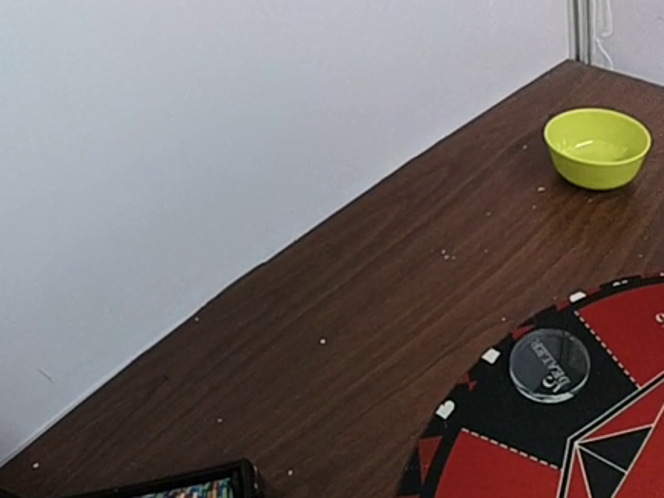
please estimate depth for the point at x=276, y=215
54.4 cm
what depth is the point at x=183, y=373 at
45.7 cm
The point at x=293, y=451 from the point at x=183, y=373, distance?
14.6 cm
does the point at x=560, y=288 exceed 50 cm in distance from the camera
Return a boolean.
False
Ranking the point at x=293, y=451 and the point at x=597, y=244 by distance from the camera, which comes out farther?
The point at x=597, y=244
